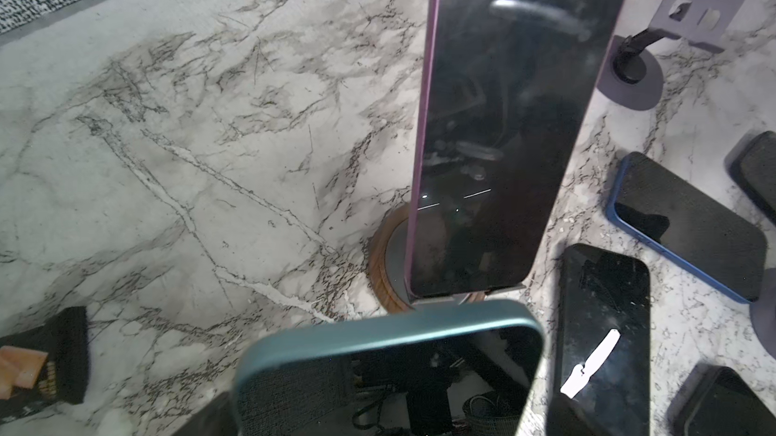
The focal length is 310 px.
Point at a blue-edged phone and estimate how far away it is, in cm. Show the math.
Pixel: (378, 407)
Edges: (234, 401), (525, 401)
Size in the image = 525 - 234 = 291 px
Real size ≈ 6.8 cm
Depth = focal length * real size / size in the image = 310 * 6.8 / 291 = 7.2 cm
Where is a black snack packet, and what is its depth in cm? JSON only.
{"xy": [24, 377], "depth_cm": 16.8}
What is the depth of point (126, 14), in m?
0.254
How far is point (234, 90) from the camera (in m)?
0.251
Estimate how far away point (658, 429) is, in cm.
23.1
